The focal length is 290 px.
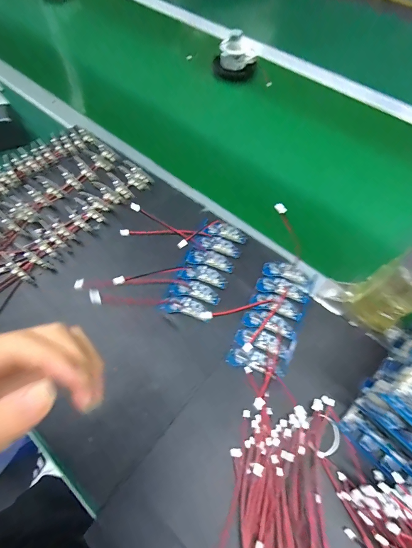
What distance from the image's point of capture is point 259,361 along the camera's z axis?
347 mm

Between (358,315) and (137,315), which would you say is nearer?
(358,315)

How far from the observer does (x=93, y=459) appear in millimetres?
310

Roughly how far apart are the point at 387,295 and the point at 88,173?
472 mm

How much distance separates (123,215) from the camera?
0.451 metres

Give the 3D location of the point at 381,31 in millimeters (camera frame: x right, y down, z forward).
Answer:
(695, -959, 1138)

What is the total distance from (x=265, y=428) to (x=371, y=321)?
17.5cm

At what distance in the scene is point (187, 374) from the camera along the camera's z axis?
1.142 feet

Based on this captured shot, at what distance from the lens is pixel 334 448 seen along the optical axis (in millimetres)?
314

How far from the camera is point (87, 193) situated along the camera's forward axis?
1.455ft

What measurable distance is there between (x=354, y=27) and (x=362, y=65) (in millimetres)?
152

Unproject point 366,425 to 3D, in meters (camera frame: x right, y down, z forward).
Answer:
(0.178, 0.168, 0.319)

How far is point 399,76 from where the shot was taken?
4.066 ft

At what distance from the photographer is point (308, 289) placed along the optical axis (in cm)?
39.3

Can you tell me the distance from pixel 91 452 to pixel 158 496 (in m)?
0.084

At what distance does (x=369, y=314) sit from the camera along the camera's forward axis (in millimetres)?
336

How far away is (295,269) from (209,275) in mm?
120

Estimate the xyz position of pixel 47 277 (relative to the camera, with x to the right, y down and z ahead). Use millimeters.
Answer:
(-226, 5, 410)

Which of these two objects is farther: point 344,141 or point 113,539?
point 344,141

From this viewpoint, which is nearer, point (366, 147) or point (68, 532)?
point (68, 532)

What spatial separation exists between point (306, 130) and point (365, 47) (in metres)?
0.782

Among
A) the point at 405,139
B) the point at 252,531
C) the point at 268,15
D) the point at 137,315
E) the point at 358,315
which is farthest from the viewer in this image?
the point at 268,15

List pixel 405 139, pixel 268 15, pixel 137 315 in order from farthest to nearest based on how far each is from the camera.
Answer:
pixel 268 15 > pixel 405 139 > pixel 137 315
